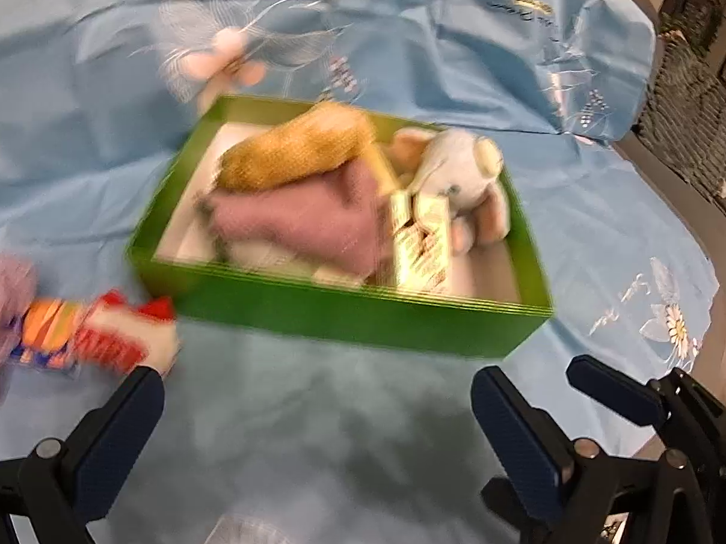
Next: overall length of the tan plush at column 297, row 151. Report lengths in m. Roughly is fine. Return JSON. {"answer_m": 0.11}
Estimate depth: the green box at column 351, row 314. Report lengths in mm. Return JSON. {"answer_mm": 218}
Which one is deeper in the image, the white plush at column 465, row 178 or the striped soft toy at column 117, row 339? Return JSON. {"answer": "white plush"}
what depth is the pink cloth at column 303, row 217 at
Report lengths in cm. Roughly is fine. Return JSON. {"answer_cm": 21}
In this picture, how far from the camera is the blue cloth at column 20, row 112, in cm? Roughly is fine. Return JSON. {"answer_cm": 24}
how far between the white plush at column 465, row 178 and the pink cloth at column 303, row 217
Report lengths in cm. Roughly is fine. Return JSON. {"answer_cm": 14}
